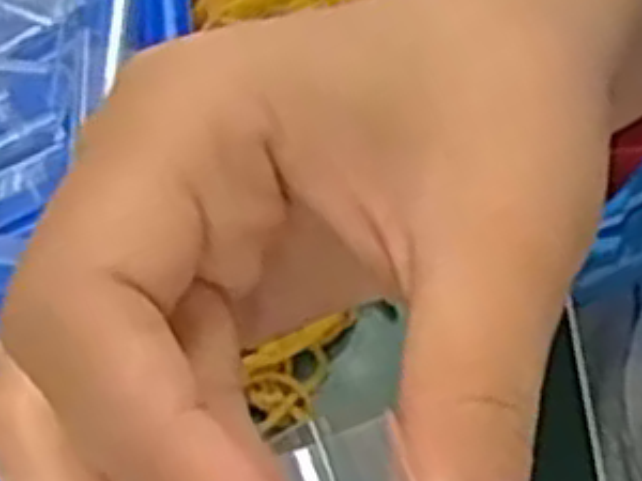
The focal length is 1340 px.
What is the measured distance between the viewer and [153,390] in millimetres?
160

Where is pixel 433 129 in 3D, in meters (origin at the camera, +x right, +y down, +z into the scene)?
(0.016, -0.016, 0.193)

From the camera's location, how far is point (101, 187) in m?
0.172

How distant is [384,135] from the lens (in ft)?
0.625

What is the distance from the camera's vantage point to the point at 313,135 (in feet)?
0.611

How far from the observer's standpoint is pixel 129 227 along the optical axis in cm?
16.9

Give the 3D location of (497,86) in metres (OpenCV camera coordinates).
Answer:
(0.027, -0.023, 0.202)

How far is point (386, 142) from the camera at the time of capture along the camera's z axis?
191mm

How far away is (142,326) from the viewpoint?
163 mm

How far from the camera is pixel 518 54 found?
0.206 metres

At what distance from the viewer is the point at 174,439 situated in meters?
0.157
